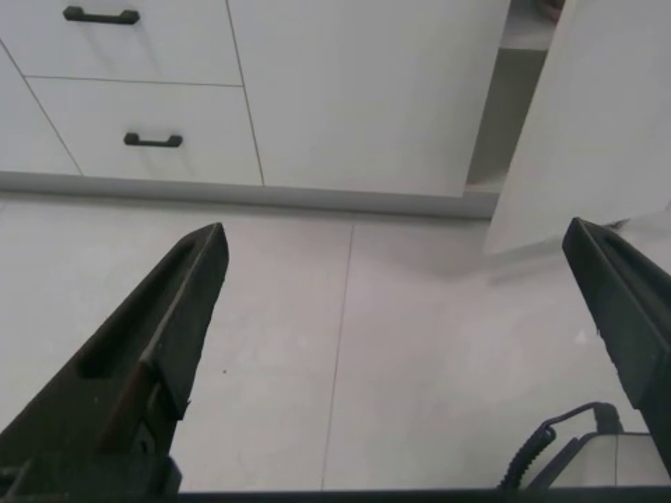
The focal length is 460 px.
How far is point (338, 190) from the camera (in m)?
0.850
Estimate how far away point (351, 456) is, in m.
0.629
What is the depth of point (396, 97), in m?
0.665
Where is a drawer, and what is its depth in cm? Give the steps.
Pixel: (175, 48)
Edges: (3, 42), (232, 42)
Size in pixels = 232 − 3 = 229 px
True size ≈ 33.0 cm
Distance from the camera = focal length × true size ÷ size in pixels = 460 × 33.0 ÷ 229 = 66.3 cm
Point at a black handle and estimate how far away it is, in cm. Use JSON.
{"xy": [132, 139], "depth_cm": 73.7}
